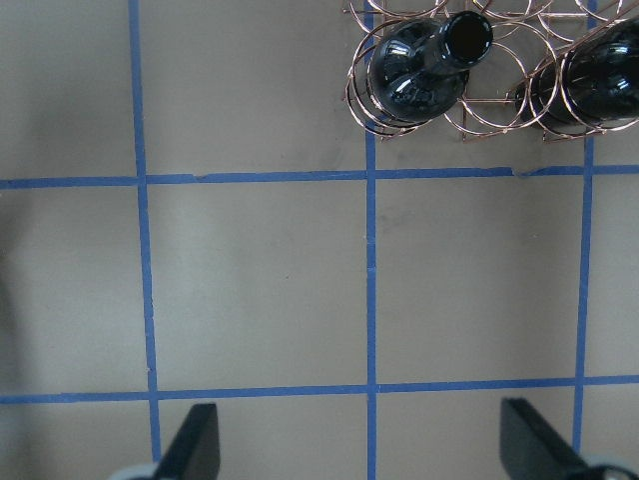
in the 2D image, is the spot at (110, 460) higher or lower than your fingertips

lower

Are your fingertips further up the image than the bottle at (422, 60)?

no

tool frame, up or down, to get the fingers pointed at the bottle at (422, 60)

up

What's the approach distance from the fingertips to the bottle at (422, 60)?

around 6.0 inches

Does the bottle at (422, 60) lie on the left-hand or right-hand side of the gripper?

right

